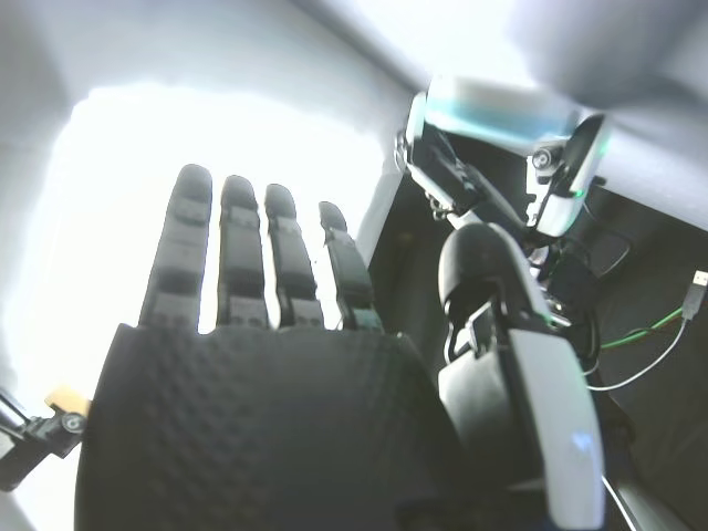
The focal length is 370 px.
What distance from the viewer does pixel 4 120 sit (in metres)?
0.294
